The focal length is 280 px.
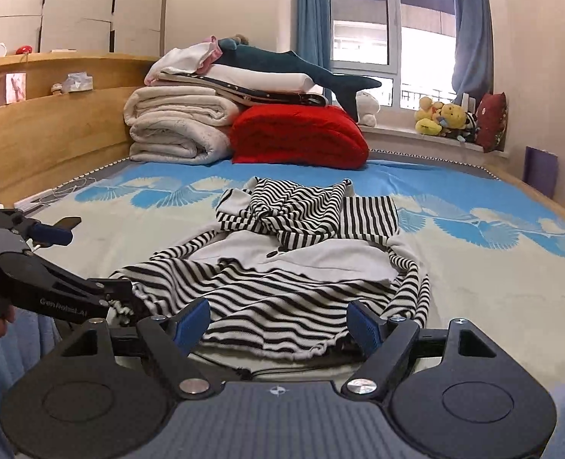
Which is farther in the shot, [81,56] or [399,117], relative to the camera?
[399,117]

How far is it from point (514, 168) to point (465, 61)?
1036mm

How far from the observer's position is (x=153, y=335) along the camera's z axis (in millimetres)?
79

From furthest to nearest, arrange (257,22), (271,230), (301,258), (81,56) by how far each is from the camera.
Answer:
(257,22), (81,56), (271,230), (301,258)

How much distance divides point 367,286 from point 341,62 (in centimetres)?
241.6

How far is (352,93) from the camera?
121.7cm

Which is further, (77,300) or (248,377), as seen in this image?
(248,377)

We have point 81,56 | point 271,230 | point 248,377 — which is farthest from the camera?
point 81,56

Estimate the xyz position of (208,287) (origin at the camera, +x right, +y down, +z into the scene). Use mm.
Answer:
(-112, 88, 420)

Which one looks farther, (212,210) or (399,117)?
(399,117)

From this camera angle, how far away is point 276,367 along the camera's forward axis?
0.940ft

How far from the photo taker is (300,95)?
46.46 inches

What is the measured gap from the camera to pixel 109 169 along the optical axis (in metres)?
1.183

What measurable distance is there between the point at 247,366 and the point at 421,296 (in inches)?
9.46

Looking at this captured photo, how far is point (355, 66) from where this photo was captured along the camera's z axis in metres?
2.173

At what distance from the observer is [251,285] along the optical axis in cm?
39.8

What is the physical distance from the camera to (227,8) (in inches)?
57.15

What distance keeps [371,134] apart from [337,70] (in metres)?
1.080

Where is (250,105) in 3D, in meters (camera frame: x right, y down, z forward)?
(-0.145, -0.582, 1.240)

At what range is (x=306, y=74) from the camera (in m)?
1.150

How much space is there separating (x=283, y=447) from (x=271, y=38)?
1923 mm

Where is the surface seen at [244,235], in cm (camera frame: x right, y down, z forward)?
(-7.3, 1.1, 55.1)

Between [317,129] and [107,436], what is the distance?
116.2cm
